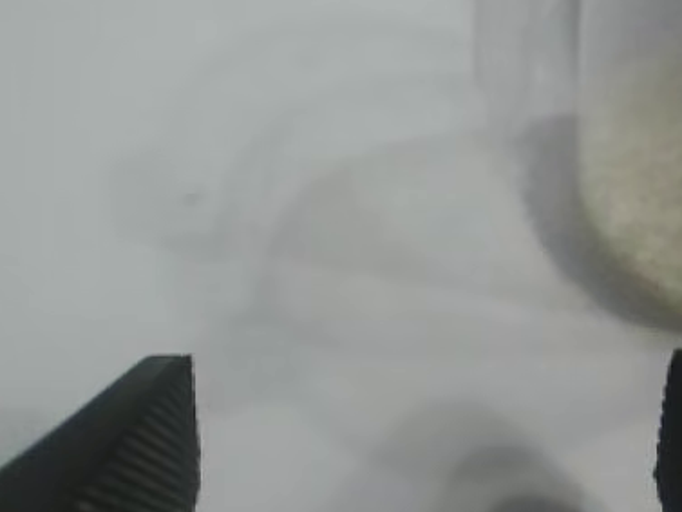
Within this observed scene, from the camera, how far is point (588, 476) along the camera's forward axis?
0.522 feet

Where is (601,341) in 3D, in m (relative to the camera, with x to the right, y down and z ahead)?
(0.049, 0.016, 0.173)

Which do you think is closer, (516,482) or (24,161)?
(516,482)

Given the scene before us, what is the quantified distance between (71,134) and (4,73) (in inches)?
1.18

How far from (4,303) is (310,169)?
0.220ft

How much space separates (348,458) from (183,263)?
56 mm

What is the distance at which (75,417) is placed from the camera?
10.5 cm

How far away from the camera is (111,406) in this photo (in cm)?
10.6

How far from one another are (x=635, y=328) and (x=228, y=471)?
0.079 metres

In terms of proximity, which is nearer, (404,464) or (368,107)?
(404,464)

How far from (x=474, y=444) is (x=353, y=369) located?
27 millimetres

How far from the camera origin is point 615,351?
0.172 meters

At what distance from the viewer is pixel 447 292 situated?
0.185 m

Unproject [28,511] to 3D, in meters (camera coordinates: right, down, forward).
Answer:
(-0.027, 0.022, 0.087)

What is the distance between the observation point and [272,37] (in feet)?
0.772

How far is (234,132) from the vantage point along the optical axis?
0.711 feet

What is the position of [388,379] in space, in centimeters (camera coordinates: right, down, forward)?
(0.9, 2.3, 17.5)

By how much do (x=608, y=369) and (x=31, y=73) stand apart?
0.155 m

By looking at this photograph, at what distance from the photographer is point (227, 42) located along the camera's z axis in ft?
0.773

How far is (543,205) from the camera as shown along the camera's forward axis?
19.4 centimetres

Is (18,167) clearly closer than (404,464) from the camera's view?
No
